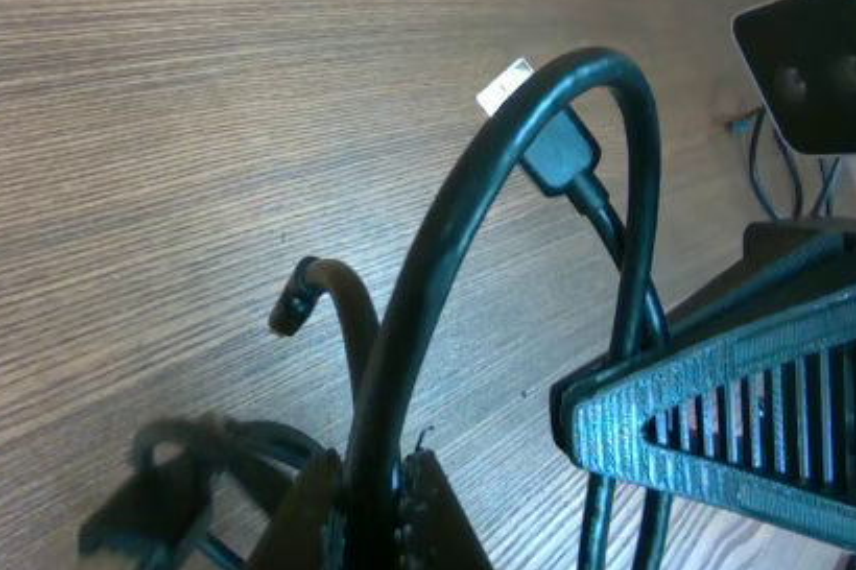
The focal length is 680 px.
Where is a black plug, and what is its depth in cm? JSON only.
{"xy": [145, 529], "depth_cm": 21.4}
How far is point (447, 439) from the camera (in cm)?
30.1
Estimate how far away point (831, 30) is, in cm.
14.7
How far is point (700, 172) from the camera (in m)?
0.53
